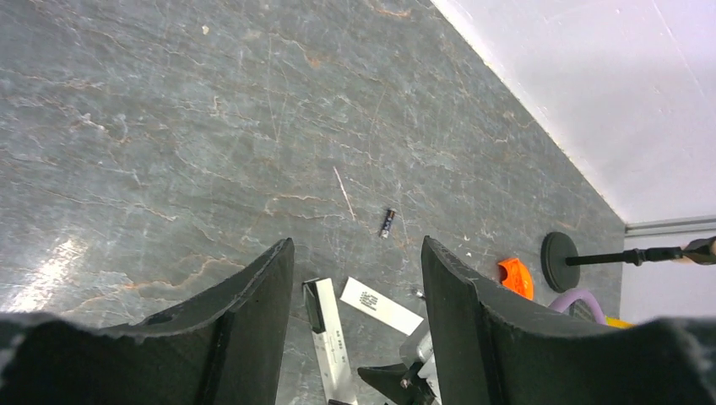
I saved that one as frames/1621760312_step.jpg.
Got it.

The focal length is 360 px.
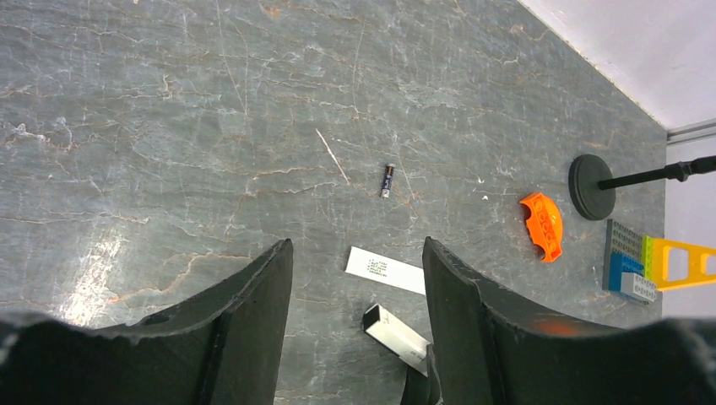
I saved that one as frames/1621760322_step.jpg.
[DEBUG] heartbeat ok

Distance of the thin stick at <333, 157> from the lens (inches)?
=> 15.7
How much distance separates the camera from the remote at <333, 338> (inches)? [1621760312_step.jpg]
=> 14.7
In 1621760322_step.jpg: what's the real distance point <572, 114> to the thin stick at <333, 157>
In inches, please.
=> 18.6
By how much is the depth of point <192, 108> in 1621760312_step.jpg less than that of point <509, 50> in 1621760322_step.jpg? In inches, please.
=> 8.3
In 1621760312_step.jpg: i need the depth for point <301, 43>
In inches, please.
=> 17.5
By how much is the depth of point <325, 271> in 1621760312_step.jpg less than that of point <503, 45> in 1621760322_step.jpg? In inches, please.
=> 6.0
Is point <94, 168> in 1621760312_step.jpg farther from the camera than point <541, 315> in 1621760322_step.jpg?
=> Yes
